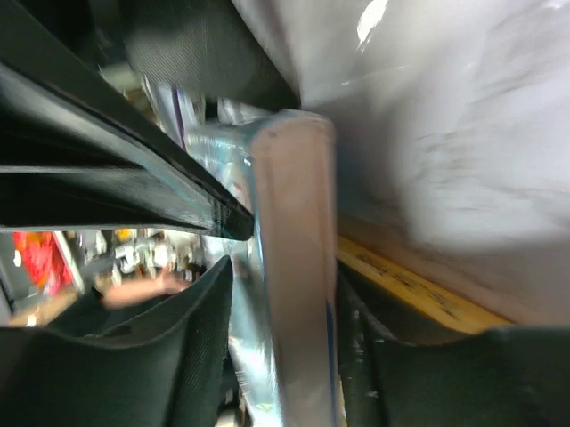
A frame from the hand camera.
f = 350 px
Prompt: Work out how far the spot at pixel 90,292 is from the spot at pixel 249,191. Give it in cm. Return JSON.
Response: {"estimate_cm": 111.5}

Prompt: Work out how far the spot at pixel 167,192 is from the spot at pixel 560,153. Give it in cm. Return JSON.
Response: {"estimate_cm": 9.1}

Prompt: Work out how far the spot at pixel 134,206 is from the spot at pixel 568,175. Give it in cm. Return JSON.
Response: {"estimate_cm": 10.8}

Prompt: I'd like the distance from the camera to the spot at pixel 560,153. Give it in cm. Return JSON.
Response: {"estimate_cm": 6.3}

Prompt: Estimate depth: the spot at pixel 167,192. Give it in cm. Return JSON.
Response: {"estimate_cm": 9.8}

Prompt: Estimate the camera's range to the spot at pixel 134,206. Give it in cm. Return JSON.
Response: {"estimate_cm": 10.8}

